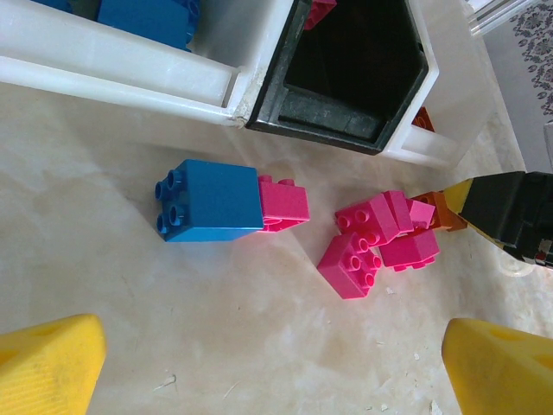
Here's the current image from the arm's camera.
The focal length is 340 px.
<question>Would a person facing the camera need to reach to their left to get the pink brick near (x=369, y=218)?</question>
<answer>yes</answer>
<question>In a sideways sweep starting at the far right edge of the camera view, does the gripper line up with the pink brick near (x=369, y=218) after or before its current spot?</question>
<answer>before</answer>
